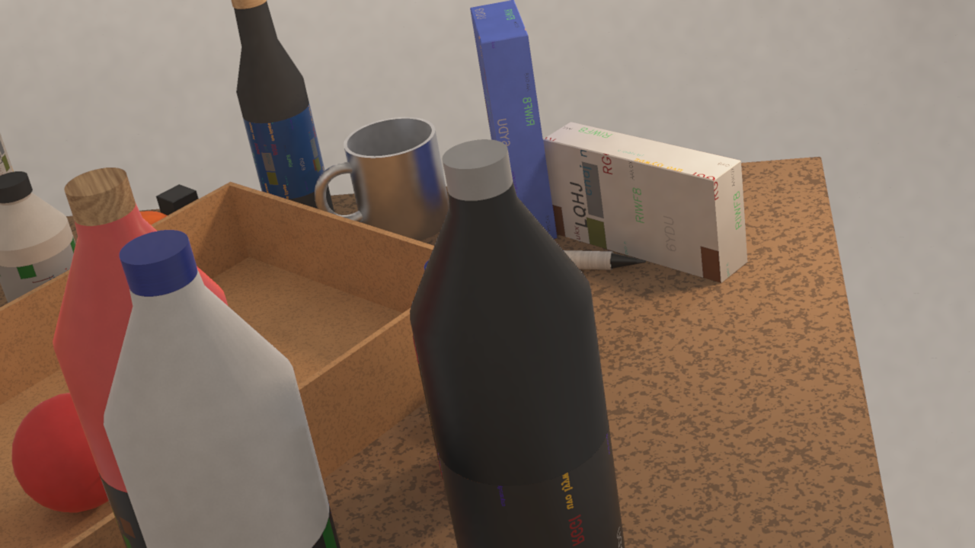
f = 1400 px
Q1. What distance is the box near column 513, row 103 from the camera at in centimetres? A rough figure will do. Tell me briefly.
A1. Roughly 113 cm from the viewpoint.

Q2. Which one is closer to the lens, pixel column 717, row 370 or the bottle near column 276, row 109, in this image? Answer in a sentence.
A2. Pixel column 717, row 370 is in front.

Q3. Who's farther from the camera here, pixel column 800, row 112 or pixel column 589, row 499? Answer in a sentence.
A3. That would be pixel column 800, row 112.

Q4. Tell me how far into the scene pixel column 124, row 514 sits, measured from the camera. (Unit: centimetres) A rough figure will do. Answer in a sentence.
A4. Pixel column 124, row 514 sits about 73 cm away.

Q5. Find the depth of pixel column 178, row 509. (Unit: centimetres) A rough figure will do. Answer in a sentence.
A5. I'd say 62 cm.

Q6. Between pixel column 414, row 409 and pixel column 335, row 202, which is at greater depth? Answer in a sentence.
A6. That's pixel column 335, row 202.

Q7. If you stretched a string from the box near column 513, row 103 straight to the bottle near column 276, row 109, how long would it be in centimetres? A rough figure will do. Tell me briefly.
A7. Estimated: 22 cm.

